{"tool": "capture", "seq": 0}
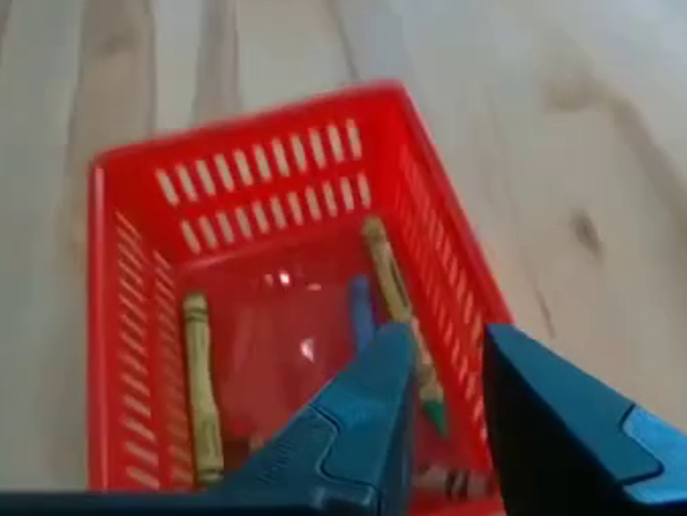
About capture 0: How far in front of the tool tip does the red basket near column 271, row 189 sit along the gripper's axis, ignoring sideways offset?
14.8 centimeters
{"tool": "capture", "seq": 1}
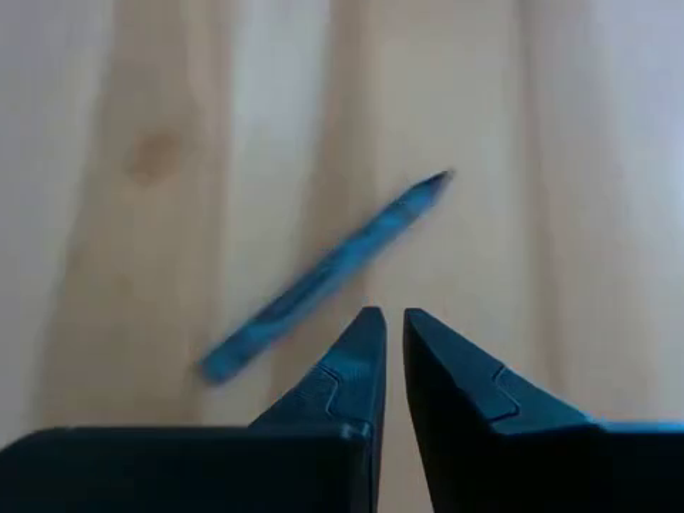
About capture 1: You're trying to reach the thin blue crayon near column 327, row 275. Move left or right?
Left
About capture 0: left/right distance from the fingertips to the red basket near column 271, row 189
5.9 centimeters left
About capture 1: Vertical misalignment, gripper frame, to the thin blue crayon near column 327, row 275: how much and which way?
1.3 centimeters up
